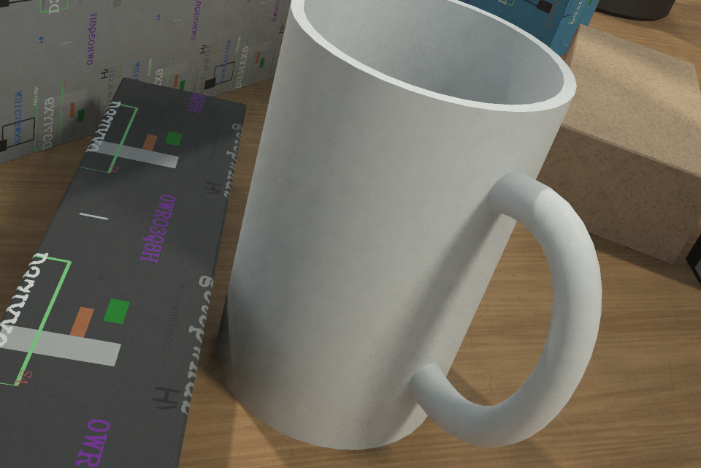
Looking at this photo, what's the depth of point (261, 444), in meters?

0.21 m

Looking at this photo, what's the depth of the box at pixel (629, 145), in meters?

0.33 m

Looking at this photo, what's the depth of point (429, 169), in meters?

0.17 m

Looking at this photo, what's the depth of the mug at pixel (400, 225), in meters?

0.18 m

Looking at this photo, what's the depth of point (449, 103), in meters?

0.16 m

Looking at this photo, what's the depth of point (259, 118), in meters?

0.36 m

